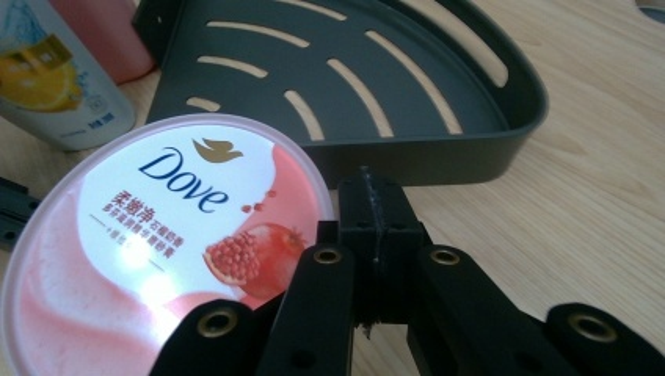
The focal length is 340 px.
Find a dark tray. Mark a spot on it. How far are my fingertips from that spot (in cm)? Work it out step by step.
Where the fingertips would meet: at (358, 214), depth ~ 11.2 cm
Dark tray: at (430, 154), depth ~ 16.0 cm
Ahead = object depth - fingertip depth = 16.0 - 11.2 = 4.8 cm
Right of the fingertips ~ 3.8 cm
Down from the fingertips ~ -2.5 cm
Straight-line distance = sqrt(ahead**2 + right**2 + down**2) = sqrt(4.8**2 + 3.8**2 + (-2.5)**2) = 6.6 cm
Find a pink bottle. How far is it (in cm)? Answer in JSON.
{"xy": [98, 19], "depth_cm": 19.5}
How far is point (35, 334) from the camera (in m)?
0.08
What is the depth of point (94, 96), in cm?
18.6
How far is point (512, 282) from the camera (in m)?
0.16
